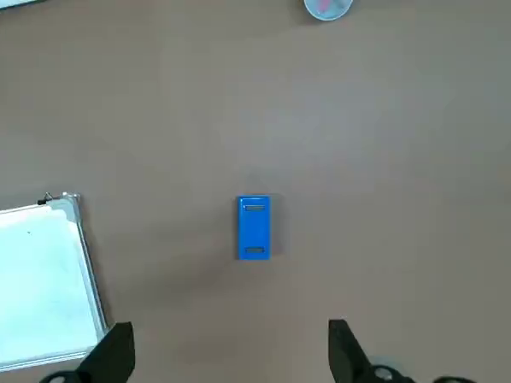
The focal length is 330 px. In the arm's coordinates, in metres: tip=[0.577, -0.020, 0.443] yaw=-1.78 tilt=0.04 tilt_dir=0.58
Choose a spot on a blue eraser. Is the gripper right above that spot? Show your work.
Blue eraser: at (254, 207)
Spot straight below the gripper: (254, 217)
Gap right in the image ≈ 0.000 m
Gap up in the image ≈ 0.017 m
Image right, in the arm's axes = (cos(yaw), sin(yaw)) = (cos(-1.78), sin(-1.78)) = (-0.208, -0.978)
Image up, in the arm's axes = (-sin(yaw), cos(yaw)) = (0.978, -0.208)
Move = gap right * image right + gap up * image up = 0.000 * (-0.208, -0.978) + 0.017 * (0.978, -0.208) = (0.017, -0.004) m
New position = tip + move = (0.577, -0.020) + (0.017, -0.004) = (0.594, -0.024) m
Length of the move = sqrt(0.017^2 + (-0.004)^2) = 0.017 m
Lined up (within 0.02 m)? 0.017 < 0.02, so yes
